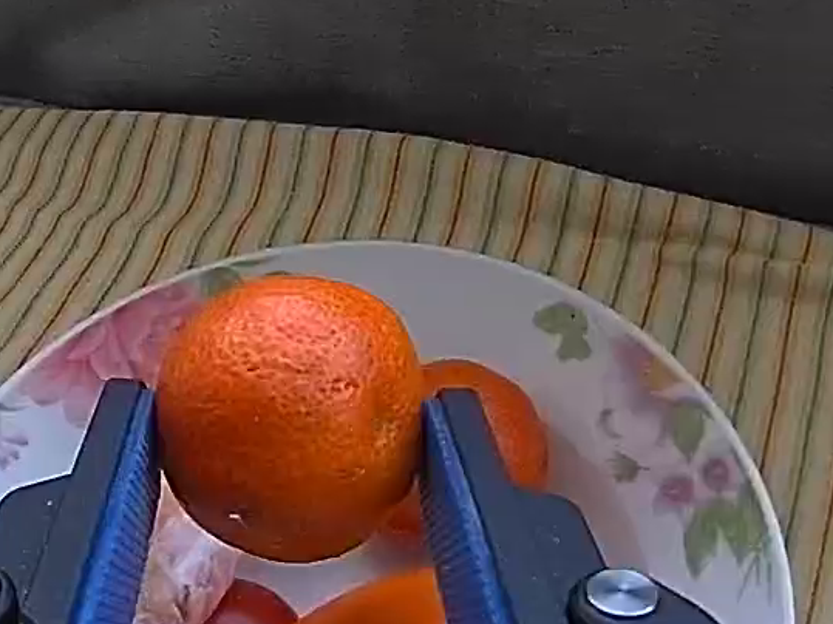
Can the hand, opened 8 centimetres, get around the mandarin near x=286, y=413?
Yes.
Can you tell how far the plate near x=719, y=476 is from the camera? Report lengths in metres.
0.166 metres.
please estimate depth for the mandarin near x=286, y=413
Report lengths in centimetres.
10.6 centimetres.
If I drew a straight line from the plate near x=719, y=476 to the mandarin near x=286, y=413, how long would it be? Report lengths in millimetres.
110 millimetres.
